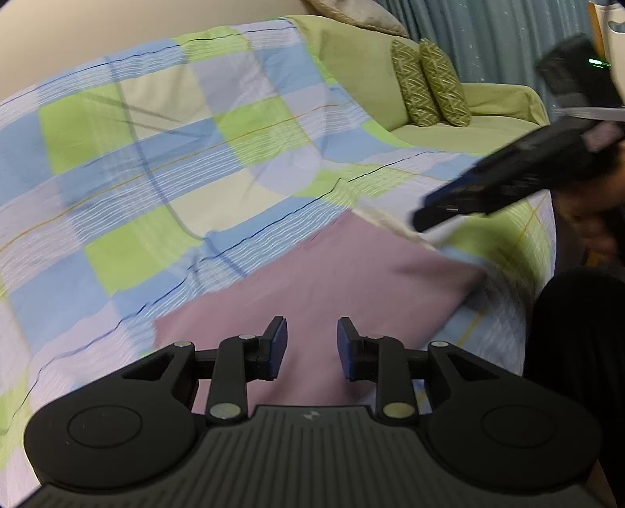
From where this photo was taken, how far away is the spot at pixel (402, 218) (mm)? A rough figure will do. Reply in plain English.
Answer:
The distance from the camera to the spot at pixel (402, 218) is 354 millimetres.
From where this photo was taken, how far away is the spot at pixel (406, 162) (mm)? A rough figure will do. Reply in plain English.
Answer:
The spot at pixel (406, 162) is at a depth of 530 millimetres.
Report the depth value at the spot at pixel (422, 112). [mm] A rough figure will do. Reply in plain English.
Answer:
The spot at pixel (422, 112) has a depth from the camera of 1016 millimetres.
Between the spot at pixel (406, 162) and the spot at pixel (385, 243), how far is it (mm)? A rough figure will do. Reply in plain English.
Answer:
The distance separating the spot at pixel (385, 243) and the spot at pixel (406, 162) is roughly 308 millimetres.
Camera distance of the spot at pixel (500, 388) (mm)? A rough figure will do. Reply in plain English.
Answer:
The camera depth at the spot at pixel (500, 388) is 60 millimetres.
